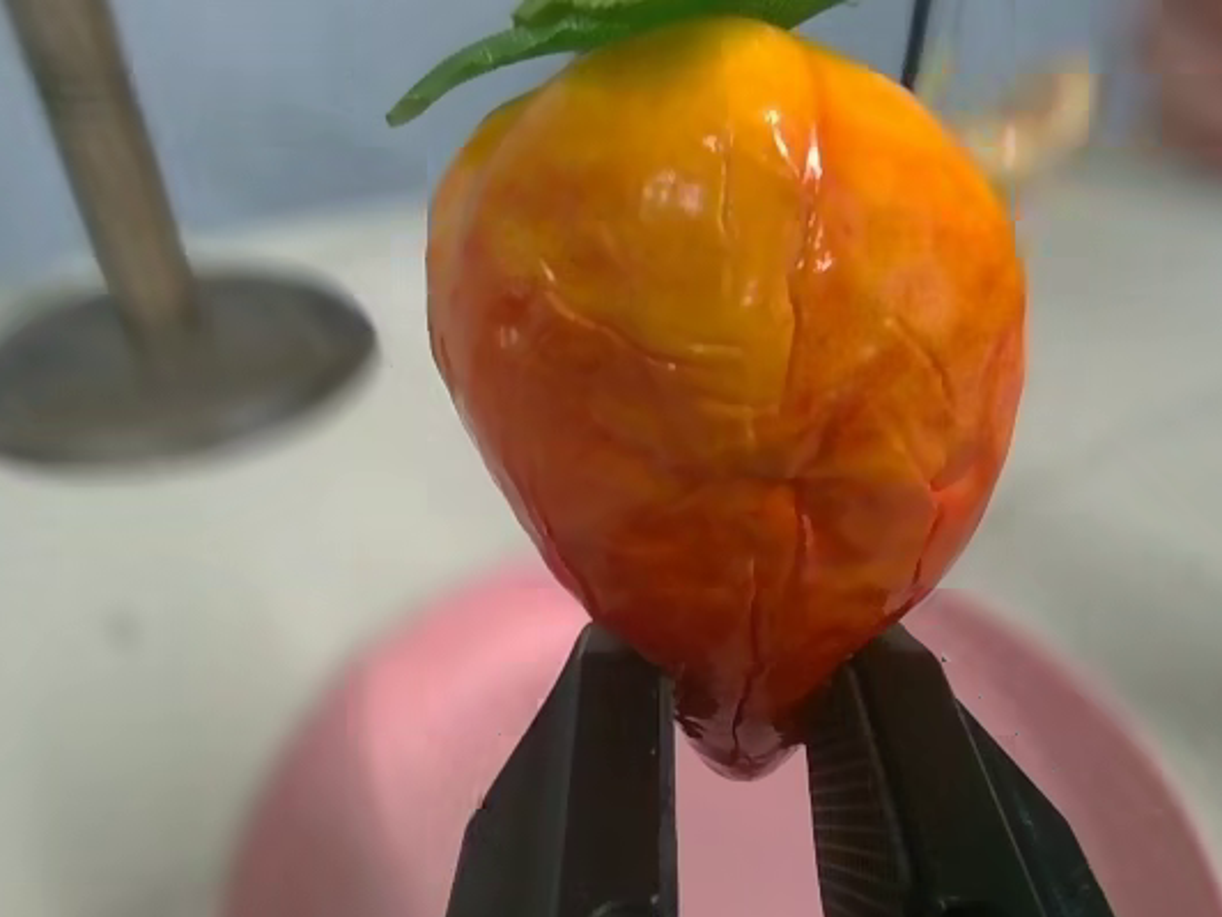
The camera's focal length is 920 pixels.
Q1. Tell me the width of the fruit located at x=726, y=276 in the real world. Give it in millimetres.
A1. 44 millimetres.

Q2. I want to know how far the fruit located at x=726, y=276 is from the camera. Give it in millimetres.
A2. 60 millimetres.

